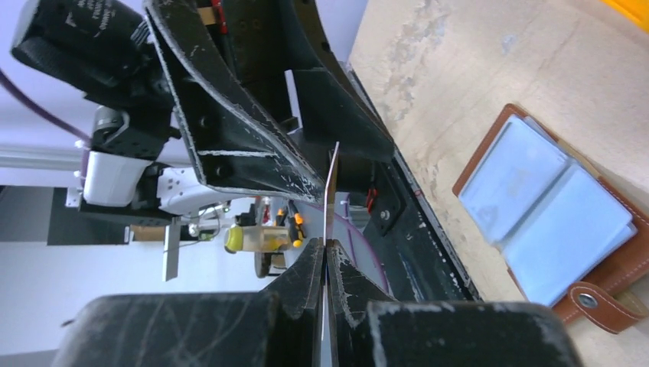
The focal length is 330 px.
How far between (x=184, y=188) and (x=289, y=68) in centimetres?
32.8

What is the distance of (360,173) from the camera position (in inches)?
18.90

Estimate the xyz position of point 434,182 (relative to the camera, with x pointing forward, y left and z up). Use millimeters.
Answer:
(385, -120, 7)

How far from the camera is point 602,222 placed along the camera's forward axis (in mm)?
200

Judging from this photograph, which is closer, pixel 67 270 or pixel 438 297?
pixel 438 297

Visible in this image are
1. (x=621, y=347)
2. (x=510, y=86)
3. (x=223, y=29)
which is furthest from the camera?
(x=510, y=86)

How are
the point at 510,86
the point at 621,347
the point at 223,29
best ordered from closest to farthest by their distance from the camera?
the point at 223,29
the point at 621,347
the point at 510,86

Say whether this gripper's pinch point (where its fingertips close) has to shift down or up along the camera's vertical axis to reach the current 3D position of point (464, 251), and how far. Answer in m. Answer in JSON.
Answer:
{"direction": "down", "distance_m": 0.038}

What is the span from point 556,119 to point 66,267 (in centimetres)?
264.1

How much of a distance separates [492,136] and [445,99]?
9.3cm

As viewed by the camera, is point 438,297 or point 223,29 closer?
point 223,29

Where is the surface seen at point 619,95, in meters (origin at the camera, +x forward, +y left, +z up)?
(0.212, -0.187, 0.060)

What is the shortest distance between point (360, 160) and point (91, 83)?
33.3cm

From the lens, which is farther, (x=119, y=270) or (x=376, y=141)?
(x=119, y=270)

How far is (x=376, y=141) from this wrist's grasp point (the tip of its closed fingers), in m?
0.076

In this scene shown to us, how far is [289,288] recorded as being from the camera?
84mm

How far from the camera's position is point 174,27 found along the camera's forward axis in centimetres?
15.0

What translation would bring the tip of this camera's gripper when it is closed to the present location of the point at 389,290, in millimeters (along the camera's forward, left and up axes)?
(302, -81, -112)

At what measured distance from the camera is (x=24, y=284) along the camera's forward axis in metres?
1.970

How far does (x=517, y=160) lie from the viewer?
0.268m

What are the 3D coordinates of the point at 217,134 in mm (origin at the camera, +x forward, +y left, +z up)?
(186, 63, 30)

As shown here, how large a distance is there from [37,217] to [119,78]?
2.674m

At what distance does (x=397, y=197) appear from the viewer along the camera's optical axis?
436 millimetres

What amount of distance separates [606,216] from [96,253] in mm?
2619

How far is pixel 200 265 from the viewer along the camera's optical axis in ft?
7.141

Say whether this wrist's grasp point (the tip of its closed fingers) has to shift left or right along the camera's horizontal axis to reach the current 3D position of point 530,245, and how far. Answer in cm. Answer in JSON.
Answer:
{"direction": "right", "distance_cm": 15.5}

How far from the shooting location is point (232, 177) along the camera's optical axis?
195 mm
